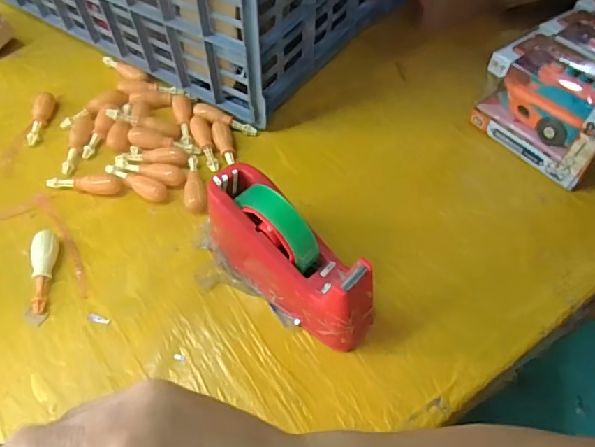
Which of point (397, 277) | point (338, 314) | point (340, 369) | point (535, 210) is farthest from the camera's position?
point (535, 210)

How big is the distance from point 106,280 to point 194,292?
103 mm

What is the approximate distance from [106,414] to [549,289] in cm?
48.7

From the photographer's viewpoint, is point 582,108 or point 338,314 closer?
point 338,314

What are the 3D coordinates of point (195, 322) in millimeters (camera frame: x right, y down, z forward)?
(-106, 103, 496)

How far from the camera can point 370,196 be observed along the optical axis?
1.970 ft

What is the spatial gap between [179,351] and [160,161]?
0.252 metres

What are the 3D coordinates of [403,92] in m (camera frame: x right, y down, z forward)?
(0.166, -0.204, 0.727)

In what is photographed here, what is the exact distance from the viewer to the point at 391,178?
0.615m

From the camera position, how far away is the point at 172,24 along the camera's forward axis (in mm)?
601

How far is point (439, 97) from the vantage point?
0.716m

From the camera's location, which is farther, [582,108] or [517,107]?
[517,107]

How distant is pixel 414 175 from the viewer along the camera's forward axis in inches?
24.40

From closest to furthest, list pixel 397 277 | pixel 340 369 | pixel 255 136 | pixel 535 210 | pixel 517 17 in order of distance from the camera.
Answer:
pixel 340 369
pixel 397 277
pixel 535 210
pixel 255 136
pixel 517 17

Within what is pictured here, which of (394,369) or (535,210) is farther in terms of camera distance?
(535,210)

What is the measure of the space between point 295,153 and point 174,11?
0.783ft

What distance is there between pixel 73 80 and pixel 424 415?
0.677 metres

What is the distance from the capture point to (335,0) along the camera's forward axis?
67.7 cm

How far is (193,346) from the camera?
48.2cm

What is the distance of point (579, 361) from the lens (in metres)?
1.159

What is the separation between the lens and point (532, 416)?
1.177 metres

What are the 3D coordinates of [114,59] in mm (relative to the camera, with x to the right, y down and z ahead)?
(-294, -264, 741)

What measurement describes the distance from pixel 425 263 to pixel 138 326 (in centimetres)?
32.5
